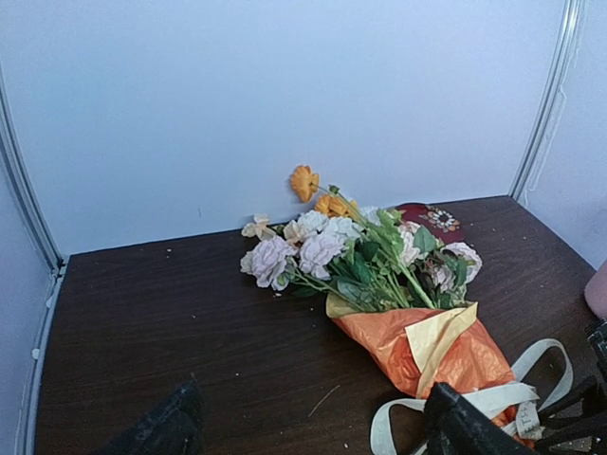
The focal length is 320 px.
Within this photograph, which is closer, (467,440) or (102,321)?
(467,440)

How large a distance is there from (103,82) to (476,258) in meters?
0.65

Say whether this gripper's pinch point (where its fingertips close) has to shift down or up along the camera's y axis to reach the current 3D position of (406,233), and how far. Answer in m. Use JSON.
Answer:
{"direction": "up", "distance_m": 0.058}

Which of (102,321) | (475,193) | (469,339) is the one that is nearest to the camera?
(469,339)

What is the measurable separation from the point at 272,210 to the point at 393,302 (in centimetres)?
28.8

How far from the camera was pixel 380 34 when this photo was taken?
1.526 feet

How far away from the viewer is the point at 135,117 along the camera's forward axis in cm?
41.4

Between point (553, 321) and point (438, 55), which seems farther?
point (438, 55)

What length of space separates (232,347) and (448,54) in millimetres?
640

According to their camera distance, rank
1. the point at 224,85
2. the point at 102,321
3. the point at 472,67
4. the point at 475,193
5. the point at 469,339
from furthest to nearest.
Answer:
the point at 475,193
the point at 472,67
the point at 224,85
the point at 102,321
the point at 469,339

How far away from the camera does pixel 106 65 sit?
35.2 centimetres

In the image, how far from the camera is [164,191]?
1.651 feet

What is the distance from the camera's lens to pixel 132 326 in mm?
385

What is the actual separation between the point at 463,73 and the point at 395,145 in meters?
0.22

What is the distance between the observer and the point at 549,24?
535mm

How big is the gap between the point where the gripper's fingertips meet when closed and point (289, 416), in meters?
0.27

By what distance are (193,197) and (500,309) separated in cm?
56.2

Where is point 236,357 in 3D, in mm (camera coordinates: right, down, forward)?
(-94, 151, 373)

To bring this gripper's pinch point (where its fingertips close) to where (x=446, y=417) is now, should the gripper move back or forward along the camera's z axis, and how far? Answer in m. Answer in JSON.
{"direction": "back", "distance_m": 0.017}

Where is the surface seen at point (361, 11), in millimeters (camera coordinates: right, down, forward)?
(82, -370, 432)

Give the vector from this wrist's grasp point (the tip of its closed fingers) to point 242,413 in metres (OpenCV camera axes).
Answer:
(-0.079, 0.145, 0.221)

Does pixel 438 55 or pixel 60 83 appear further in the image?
pixel 438 55

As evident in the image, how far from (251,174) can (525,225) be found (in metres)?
0.68

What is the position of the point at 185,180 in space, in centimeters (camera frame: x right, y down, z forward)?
(-21.3, -9.5, 50.6)

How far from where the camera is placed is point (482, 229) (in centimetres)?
65.7

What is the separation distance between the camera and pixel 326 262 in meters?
0.44

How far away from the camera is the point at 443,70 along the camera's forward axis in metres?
0.54
